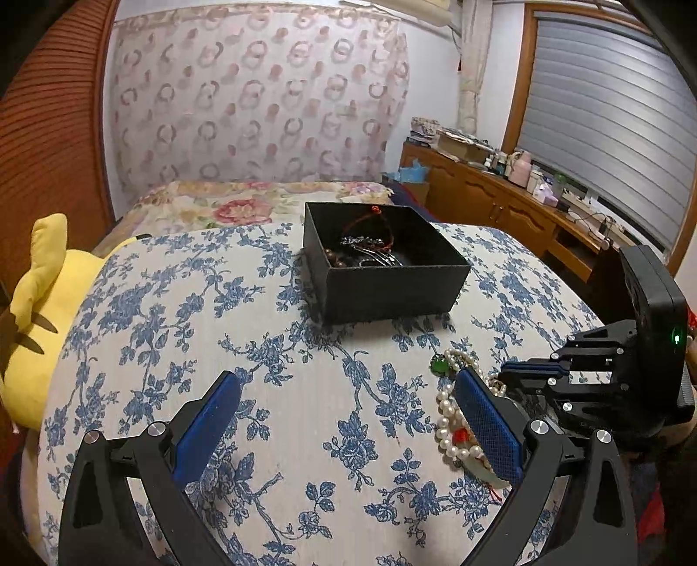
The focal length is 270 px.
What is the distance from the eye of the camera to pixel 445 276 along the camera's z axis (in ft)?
0.705

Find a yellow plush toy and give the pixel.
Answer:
[35, 314]

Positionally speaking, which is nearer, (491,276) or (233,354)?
(233,354)

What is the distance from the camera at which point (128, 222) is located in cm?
77.4

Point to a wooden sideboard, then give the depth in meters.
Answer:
(501,196), 1.300 meters

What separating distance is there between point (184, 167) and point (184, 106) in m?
0.484

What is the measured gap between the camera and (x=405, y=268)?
0.198m

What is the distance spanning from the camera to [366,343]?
211 millimetres

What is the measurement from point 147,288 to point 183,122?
191.9cm

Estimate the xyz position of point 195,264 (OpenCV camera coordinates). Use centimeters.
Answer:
(-16.6, -3.5, 25.7)

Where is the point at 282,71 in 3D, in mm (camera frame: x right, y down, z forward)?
(-472, -1605, 1362)

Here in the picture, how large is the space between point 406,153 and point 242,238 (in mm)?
2186

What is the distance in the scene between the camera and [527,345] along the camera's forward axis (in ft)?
0.762

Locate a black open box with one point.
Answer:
(384,257)

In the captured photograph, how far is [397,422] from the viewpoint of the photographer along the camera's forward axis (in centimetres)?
16.1

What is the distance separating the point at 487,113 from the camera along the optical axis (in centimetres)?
156.9

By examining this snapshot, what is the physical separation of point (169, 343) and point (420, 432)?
0.648ft

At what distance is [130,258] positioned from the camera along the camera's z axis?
24.9cm

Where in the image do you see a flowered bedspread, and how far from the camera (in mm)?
[244, 205], 1068 mm

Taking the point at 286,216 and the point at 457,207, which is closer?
the point at 286,216
